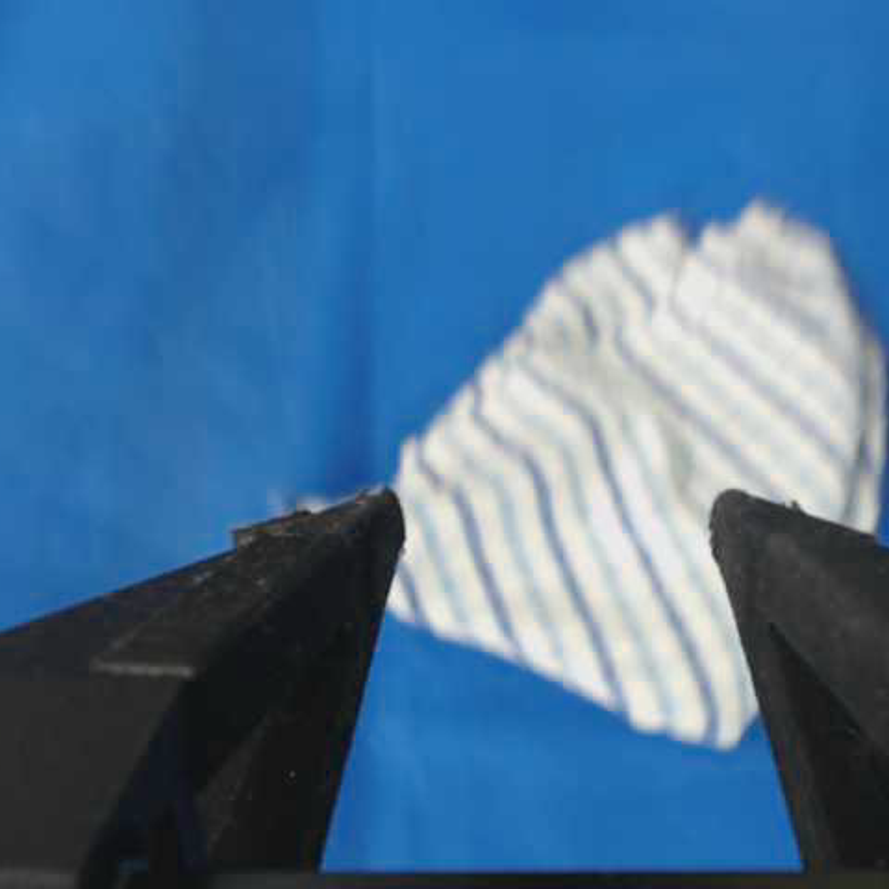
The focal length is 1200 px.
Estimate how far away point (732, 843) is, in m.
0.40
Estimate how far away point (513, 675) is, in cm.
41.7
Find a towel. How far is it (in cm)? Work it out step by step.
Pixel: (658, 463)
Edges: (524, 666), (807, 224)
Span in pixels = sqrt((807 - 524)**2 + (666 - 224)**2) = 525 px
Physical span ~ 20.2 cm
Distance from the camera = focal length * physical span / span in pixels = 1200 * 20.2 / 525 = 46.2 cm
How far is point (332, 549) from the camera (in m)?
0.12
